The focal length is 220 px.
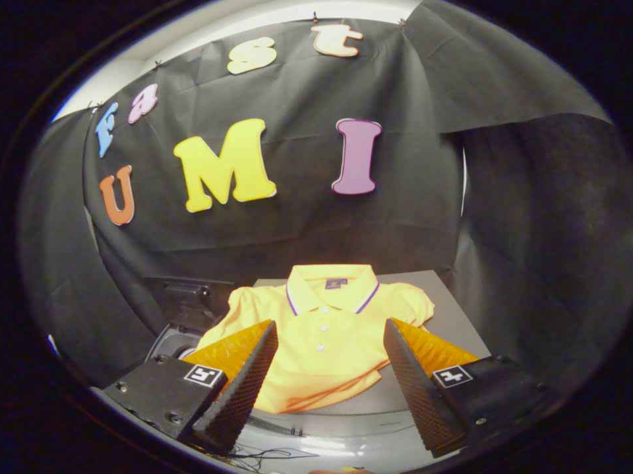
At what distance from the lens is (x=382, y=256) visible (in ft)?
2.672

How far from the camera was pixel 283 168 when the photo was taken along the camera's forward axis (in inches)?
27.00

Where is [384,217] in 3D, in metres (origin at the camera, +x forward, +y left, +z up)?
(0.768, -0.250, 0.084)

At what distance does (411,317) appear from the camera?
27.2 cm

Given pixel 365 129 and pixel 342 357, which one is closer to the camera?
pixel 342 357

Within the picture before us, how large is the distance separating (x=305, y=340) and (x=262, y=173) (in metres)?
0.603

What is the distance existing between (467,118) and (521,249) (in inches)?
17.07

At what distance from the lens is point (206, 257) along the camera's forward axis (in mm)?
800

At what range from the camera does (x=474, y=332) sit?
235 mm

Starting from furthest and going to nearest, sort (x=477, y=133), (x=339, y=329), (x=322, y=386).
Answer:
(x=477, y=133)
(x=339, y=329)
(x=322, y=386)

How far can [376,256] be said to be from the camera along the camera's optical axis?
81.5 cm

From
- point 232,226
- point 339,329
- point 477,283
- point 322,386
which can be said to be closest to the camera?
point 322,386

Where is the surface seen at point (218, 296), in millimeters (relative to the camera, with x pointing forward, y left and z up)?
(494, 253, -170)

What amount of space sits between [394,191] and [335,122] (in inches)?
13.69

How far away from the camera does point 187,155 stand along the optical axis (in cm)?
62.9

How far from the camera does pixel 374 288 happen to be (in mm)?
353

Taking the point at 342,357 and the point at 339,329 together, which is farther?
the point at 339,329

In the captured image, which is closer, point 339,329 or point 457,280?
point 339,329

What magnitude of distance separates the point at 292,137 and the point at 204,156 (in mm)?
315

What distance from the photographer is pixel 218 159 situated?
645 millimetres

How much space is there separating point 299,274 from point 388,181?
0.515 metres

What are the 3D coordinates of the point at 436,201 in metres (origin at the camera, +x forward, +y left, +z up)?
(0.662, -0.415, 0.146)

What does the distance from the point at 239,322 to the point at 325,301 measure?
146 millimetres
